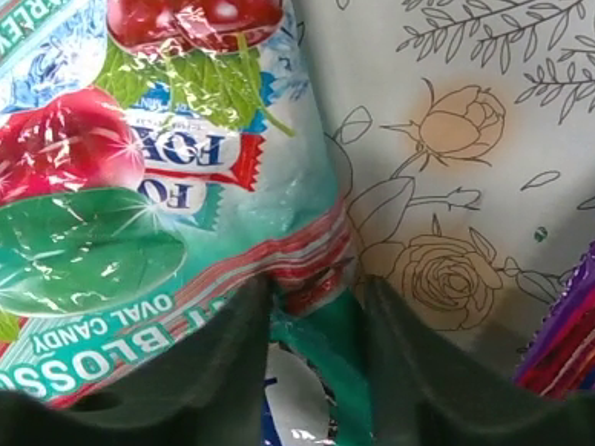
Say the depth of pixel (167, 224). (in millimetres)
Roughly 133 mm
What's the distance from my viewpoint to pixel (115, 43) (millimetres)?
Roughly 121 mm
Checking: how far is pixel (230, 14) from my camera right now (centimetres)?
Roughly 11.9 cm
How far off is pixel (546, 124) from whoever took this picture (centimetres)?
Roughly 12.7 cm
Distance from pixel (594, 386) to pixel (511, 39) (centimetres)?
Roughly 7.4 cm
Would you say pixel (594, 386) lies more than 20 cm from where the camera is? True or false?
False
